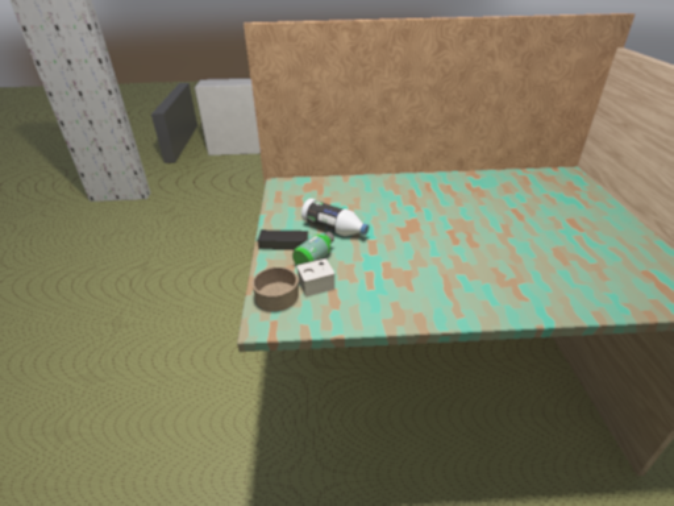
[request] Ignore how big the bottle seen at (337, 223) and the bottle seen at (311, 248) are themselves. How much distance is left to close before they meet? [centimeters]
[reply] 4.0 cm
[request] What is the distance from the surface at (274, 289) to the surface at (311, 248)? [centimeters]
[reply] 13.4 cm
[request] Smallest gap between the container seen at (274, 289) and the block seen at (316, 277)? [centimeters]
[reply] 0.9 cm
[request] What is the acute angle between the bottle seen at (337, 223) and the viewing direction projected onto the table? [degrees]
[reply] 56°
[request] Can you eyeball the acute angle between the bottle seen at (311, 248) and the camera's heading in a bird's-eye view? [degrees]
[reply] 36°
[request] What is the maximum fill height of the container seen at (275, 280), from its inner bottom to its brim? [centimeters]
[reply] 4.5 cm
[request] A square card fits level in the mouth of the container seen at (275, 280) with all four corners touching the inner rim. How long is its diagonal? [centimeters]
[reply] 9.5 cm
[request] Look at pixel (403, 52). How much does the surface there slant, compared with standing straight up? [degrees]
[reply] 0°
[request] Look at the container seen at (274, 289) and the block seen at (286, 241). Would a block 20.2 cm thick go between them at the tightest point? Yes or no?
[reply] No
